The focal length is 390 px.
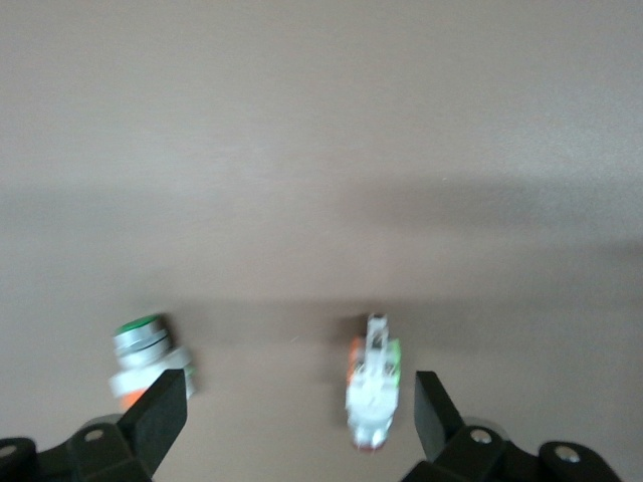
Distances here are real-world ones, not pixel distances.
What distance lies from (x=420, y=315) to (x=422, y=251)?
44mm

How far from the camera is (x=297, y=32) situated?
240 millimetres

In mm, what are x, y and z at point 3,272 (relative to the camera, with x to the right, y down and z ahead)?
(-233, 20, 280)

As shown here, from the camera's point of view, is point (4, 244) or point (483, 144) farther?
point (4, 244)

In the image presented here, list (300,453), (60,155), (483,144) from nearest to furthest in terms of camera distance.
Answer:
(483,144), (60,155), (300,453)

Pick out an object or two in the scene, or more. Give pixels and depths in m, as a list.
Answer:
- small white red button (371, 388): 0.237 m
- green cap (137, 324): 0.263 m

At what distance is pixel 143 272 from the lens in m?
0.273

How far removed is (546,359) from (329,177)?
19.1cm

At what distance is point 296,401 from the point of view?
28.0 cm

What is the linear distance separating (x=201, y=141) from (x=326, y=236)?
10.3cm

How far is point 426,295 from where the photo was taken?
10.27 inches

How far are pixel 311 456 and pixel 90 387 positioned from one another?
0.570 ft

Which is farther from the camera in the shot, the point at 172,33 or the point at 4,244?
the point at 4,244

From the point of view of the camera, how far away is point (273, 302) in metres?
0.269

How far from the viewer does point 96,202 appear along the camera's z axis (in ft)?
0.875

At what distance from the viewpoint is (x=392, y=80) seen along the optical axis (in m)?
0.241

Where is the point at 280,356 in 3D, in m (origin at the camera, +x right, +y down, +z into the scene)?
(-0.031, 0.079, 0.275)

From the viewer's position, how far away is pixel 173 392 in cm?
13.9
